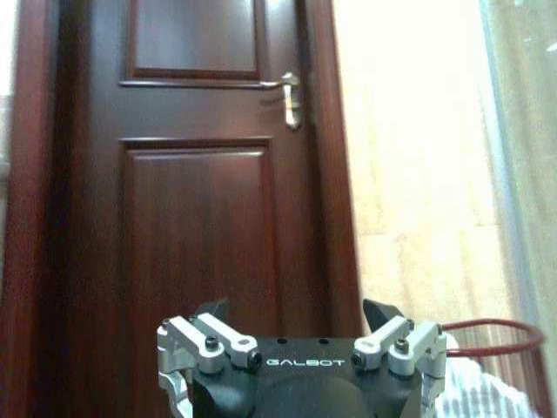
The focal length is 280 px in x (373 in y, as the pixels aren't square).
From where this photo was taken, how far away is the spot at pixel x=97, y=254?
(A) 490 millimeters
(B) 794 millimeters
B
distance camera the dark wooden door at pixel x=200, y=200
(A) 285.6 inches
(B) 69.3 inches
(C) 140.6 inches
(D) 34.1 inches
D
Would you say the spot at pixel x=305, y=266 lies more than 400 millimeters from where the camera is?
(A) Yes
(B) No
A
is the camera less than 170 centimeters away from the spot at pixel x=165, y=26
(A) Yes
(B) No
A
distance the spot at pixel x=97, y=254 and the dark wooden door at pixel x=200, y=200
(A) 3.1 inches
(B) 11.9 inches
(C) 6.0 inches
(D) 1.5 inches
B
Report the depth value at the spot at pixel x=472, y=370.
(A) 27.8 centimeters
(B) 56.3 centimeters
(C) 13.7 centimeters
B
